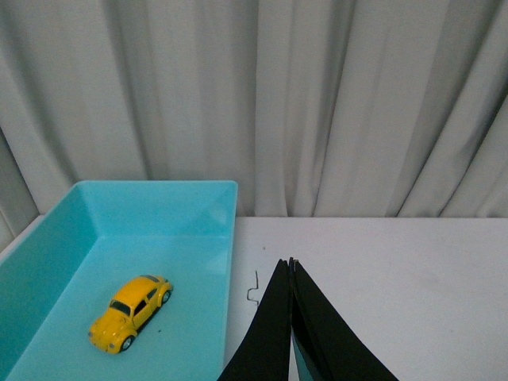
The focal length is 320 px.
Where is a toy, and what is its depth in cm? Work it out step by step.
Pixel: (144, 294)
Endpoints: (113, 298), (144, 323)
Size in pixels = sqrt((144 - 113)^2 + (323 - 298)^2) = 40 px
True size ≈ 4.7 cm
Depth = focal length * true size / size in pixels = 320 * 4.7 / 40 = 37.6 cm
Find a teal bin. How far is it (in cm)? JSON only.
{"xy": [113, 232], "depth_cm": 51.7}
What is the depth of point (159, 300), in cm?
39.0
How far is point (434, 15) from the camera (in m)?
0.373
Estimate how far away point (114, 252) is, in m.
0.489
